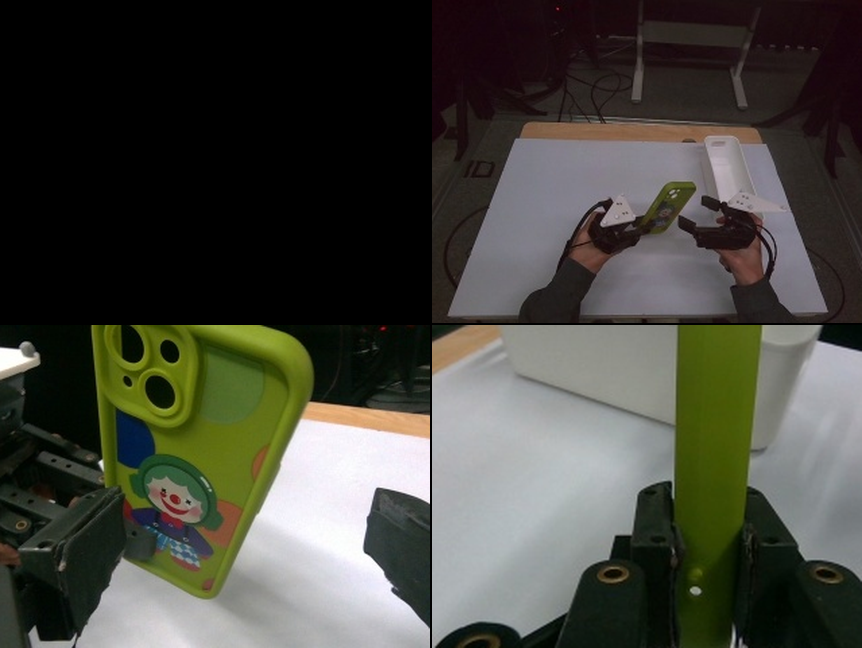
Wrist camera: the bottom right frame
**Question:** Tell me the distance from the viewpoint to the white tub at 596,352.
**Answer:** It's about 30.9 centimetres away.

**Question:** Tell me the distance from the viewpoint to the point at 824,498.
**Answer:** It's about 27.3 centimetres away.

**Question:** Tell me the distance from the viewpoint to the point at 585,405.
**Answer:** It's about 35.3 centimetres away.

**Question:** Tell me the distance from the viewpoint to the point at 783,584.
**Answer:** It's about 7.7 centimetres away.

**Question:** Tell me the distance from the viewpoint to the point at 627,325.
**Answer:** It's about 27.6 centimetres away.

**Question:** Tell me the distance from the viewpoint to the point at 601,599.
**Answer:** It's about 6.5 centimetres away.

